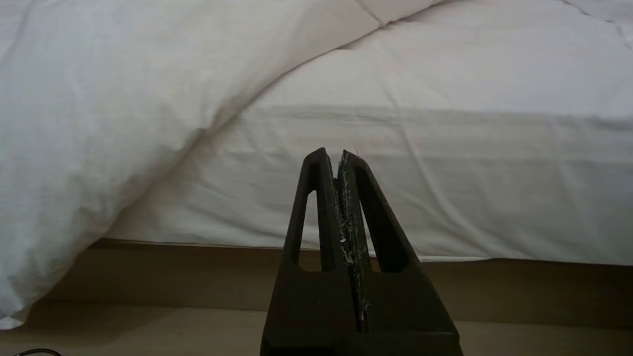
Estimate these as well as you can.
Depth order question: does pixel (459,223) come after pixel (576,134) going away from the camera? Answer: yes
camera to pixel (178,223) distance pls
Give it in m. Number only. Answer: 0.544
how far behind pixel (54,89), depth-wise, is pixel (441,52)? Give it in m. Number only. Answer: 0.085
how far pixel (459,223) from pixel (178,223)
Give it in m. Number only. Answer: 0.407
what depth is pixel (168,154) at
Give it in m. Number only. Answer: 0.445
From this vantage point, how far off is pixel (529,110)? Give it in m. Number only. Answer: 0.415
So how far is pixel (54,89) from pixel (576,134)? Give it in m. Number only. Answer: 0.613
